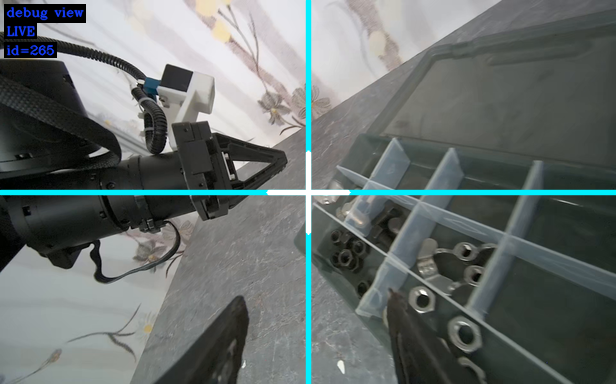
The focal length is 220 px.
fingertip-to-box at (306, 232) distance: 24.7 cm
